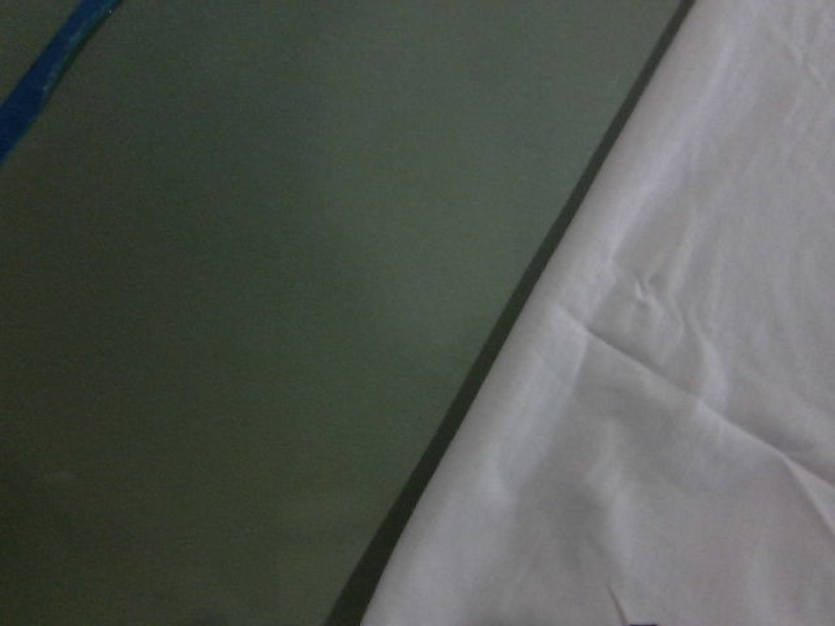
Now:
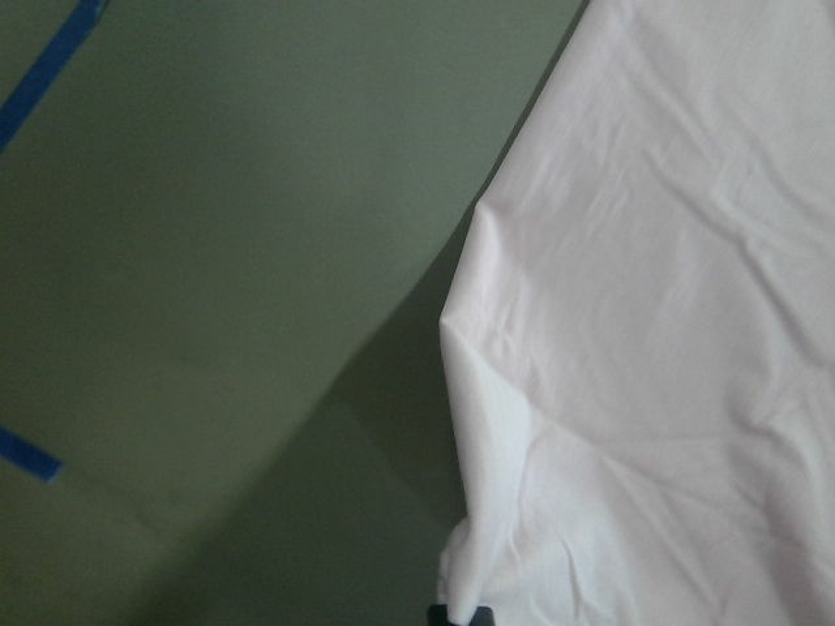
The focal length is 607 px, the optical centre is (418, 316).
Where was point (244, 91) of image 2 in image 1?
[270, 177]
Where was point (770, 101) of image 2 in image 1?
out of view
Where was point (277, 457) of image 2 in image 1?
out of view
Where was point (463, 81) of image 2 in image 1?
[600, 133]
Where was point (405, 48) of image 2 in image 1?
[508, 92]
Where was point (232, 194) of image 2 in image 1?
[258, 336]
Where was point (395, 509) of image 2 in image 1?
out of view
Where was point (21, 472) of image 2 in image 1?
out of view
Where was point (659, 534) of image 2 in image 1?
out of view
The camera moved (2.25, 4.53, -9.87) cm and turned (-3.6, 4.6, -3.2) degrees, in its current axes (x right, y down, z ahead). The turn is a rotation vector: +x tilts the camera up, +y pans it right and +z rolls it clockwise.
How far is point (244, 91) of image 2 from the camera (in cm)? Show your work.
In image 1: (270, 177)
Lens distortion: small
With the camera's turn undone = (270, 177) rotated by (3.6, -4.6, 3.2) degrees = (224, 123)
Parallax in y = 123 - 91 = 32 px
Pixels from centre = 123 - 316 = -193 px
Depth = (focal length · move down - pixels from centre · move ahead) / parallax = (607 · 4.53 - (-193) · (-9.87)) / 32 = (2749.71 - 1904.91) / 32 = 844.8 / 32 = 26.4 cm
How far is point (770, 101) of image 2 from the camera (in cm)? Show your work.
In image 1: out of view, so can't triangulate
Estimated depth ≈ 31.2 cm
